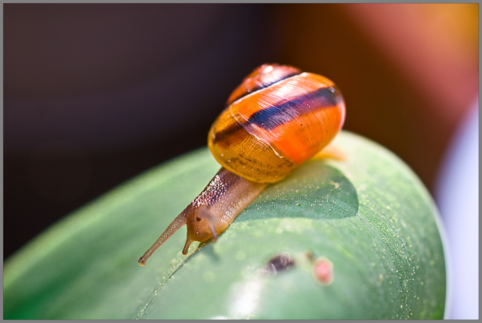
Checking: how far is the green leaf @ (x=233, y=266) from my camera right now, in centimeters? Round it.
6

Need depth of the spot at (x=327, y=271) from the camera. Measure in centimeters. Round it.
6

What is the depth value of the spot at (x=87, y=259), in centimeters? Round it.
7

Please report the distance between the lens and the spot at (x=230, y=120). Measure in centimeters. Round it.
6

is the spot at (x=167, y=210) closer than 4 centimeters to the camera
no

